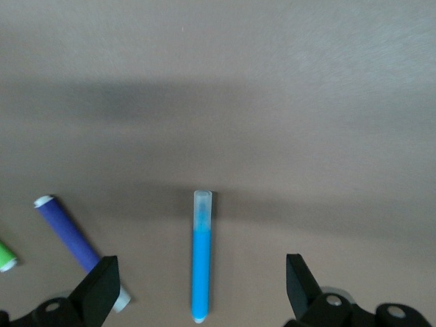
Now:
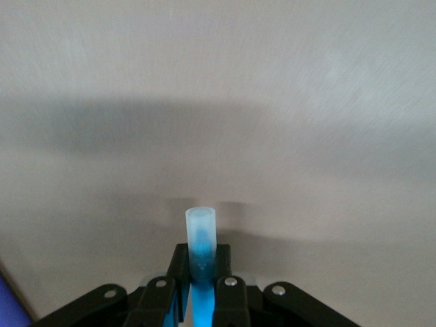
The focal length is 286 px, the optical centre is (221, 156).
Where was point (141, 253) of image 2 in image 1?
[171, 203]
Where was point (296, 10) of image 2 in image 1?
[270, 27]
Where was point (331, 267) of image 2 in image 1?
[304, 207]
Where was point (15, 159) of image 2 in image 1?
[80, 141]
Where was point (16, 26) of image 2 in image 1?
[76, 49]
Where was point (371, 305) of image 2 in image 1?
[334, 233]
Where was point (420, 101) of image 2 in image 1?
[361, 87]
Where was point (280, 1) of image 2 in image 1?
[258, 21]
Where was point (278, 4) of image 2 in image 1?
[257, 23]
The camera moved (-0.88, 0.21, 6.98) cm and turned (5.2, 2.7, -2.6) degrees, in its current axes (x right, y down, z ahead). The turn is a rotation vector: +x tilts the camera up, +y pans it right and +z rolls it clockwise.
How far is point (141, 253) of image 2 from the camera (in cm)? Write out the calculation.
In image 1: (171, 203)
Lens distortion: small
Without the rotation = (171, 203) rotated by (-5.2, -2.7, 2.6) degrees = (153, 228)
Disparity in y = 228 - 253 = -25 px
Pixels from centre = 228 - 156 = 72 px
Depth = (focal length * move down - pixels from centre * move ahead) / disparity = (286 * 0.21 - 72 * 6.98) / (-25) = (60.06 - 502.56) / (-25) = -442.5 / (-25) = 17.7 cm
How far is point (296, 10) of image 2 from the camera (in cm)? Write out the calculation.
In image 1: (270, 27)
Lens distortion: small
Without the rotation = (270, 27) rotated by (-5.2, -2.7, 2.6) degrees = (260, 60)
Disparity in y = 60 - 10 = 50 px
Pixels from centre = 60 - 156 = -96 px
Depth = (focal length * move down - pixels from centre * move ahead) / disparity = (286 * 0.21 - (-96) * 6.98) / 50 = (60.06 - (-670.08)) / 50 = 730.14 / 50 = 14.6 cm
